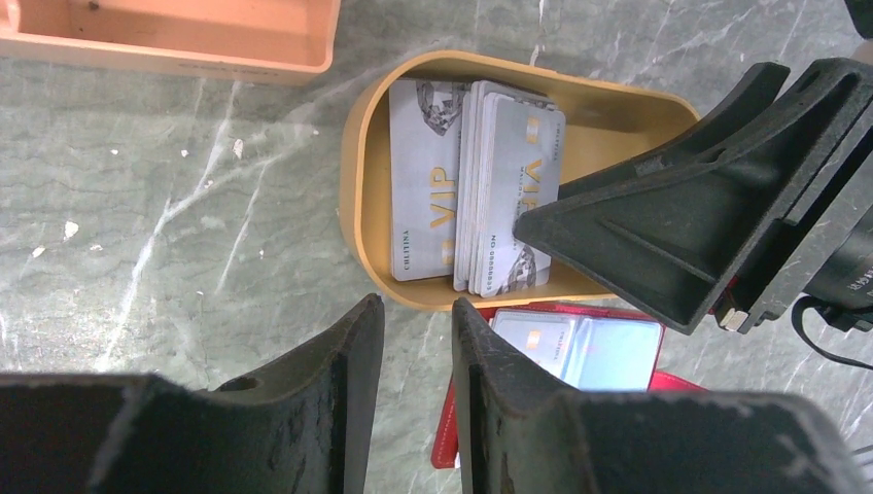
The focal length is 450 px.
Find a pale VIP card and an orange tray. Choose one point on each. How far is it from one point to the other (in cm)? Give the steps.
Pale VIP card: at (425, 102), depth ≈ 18.3 cm
Orange tray: at (244, 40), depth ≈ 17.2 cm
Offset in the image plane ≈ 7.4 cm
Depth offset = 18.3 - 17.2 = 1.1 cm
Distance = √(offset in the image plane² + depth offset²) = √(7.4² + 1.1²) = 7.5 cm
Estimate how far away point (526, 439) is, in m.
0.04
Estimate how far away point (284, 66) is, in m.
0.14
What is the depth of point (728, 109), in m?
0.19
